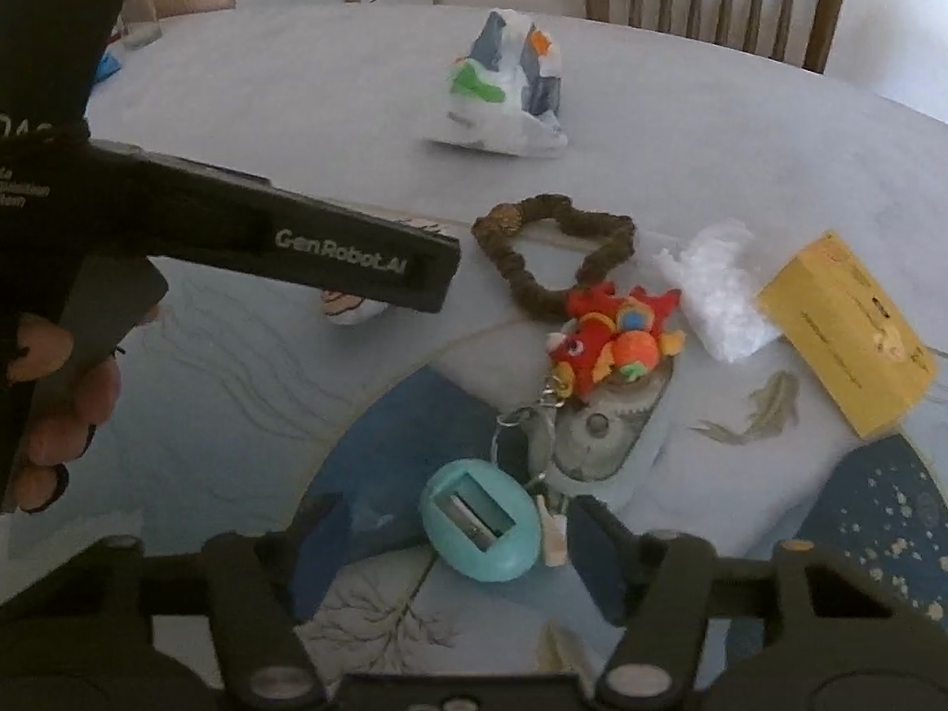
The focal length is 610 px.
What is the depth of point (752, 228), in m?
0.27
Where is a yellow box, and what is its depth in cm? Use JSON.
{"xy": [826, 299], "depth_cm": 18.6}
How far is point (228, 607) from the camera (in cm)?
7.0
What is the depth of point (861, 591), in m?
0.07
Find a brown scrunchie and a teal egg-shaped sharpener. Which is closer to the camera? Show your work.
Brown scrunchie: pixel (499, 226), depth ≈ 26.2 cm
Teal egg-shaped sharpener: pixel (481, 521), depth ≈ 17.0 cm
Comparison: 17.0 < 26.2
Answer: teal egg-shaped sharpener
